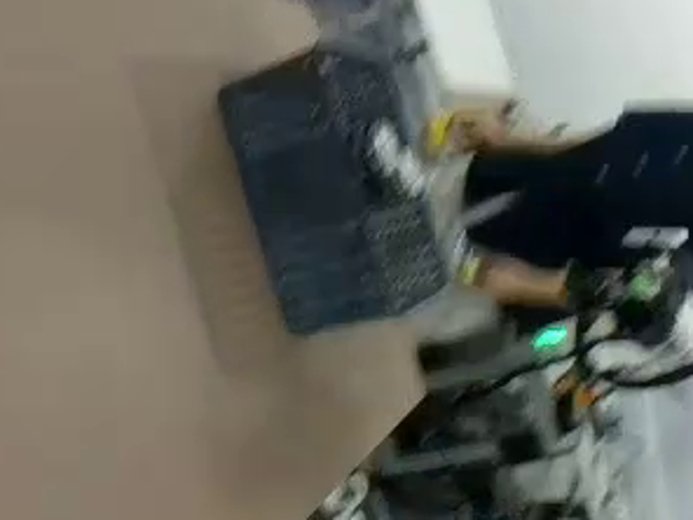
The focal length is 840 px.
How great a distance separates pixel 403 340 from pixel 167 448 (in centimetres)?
59.1

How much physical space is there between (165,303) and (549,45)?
440.5cm

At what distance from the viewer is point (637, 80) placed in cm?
453.6

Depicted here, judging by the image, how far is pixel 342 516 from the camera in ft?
3.766

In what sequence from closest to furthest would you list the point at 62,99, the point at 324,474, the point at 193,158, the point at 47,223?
the point at 47,223 → the point at 62,99 → the point at 193,158 → the point at 324,474

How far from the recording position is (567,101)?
15.474 feet

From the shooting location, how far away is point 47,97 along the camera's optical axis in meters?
0.644

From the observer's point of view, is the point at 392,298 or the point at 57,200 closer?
the point at 57,200

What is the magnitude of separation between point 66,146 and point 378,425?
572 millimetres

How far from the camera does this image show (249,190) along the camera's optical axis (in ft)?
2.929

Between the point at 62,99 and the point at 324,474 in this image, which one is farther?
the point at 324,474

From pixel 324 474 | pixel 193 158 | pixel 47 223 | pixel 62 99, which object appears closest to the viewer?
pixel 47 223

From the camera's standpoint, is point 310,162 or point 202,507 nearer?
point 202,507

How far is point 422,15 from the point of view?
2613 millimetres

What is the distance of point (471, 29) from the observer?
10.348 ft

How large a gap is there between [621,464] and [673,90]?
2.582 m

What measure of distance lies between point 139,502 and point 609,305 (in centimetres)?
66.0

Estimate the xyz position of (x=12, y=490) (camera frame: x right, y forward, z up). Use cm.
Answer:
(-22.0, 50.7, -14.3)

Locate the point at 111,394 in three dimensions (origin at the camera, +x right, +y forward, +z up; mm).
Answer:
(-181, 623, -98)

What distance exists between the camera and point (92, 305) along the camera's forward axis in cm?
63.2

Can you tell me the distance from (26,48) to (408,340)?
74.5cm

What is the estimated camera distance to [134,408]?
0.645 metres

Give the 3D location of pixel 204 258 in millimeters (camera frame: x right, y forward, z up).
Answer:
(-135, 796, 3)
